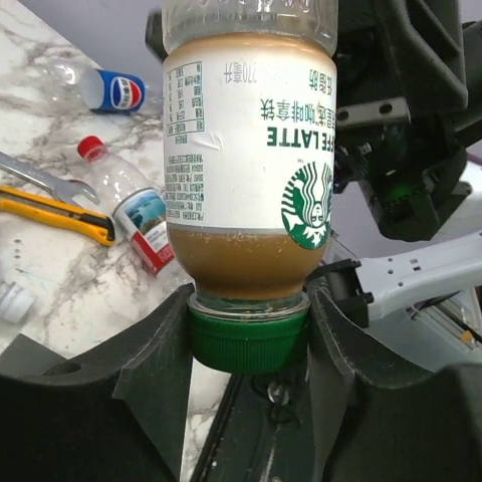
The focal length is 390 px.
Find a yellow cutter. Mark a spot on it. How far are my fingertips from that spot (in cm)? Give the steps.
Where the fingertips would meet: pixel (251, 295), depth ≈ 14.9 cm
Yellow cutter: pixel (41, 210), depth ≈ 42.2 cm
Ahead = object depth - fingertip depth = 42.2 - 14.9 = 27.3 cm
Right of the fingertips ≈ -24.0 cm
Down from the fingertips ≈ -5.7 cm
Straight-line distance = √(ahead² + right² + down²) = √(27.3² + (-24.0)² + (-5.7)²) = 36.8 cm
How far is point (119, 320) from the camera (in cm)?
42.0
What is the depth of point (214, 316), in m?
0.12
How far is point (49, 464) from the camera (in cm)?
5.4
